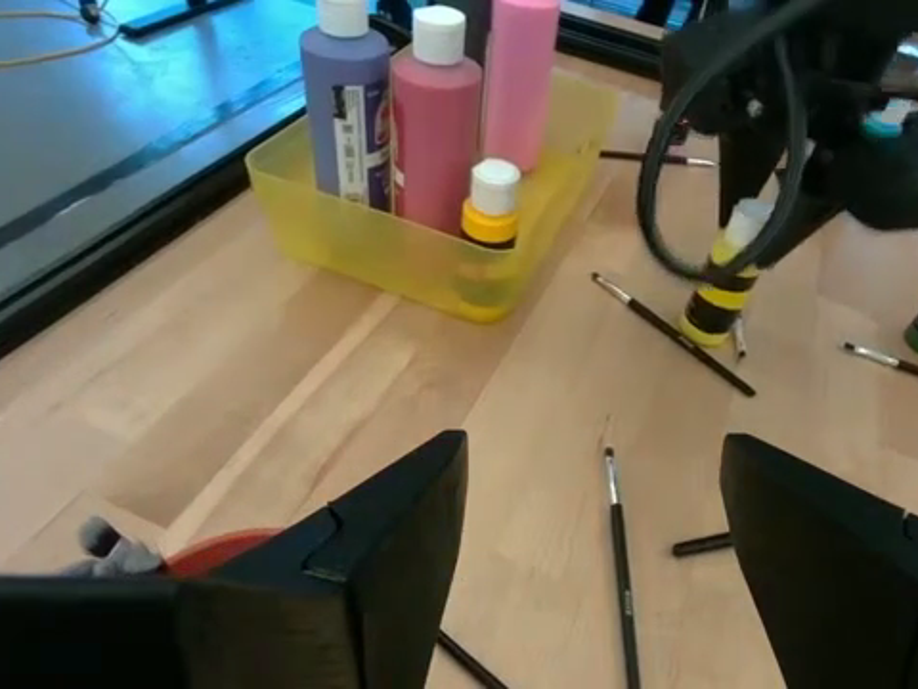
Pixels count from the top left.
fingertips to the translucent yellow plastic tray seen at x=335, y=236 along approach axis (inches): 11.4
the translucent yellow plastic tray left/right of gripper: left
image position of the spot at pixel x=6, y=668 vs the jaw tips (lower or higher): lower
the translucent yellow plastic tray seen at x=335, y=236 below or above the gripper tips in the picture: above
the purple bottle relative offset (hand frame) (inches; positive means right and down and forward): [-4.5, -3.8, +10.9]
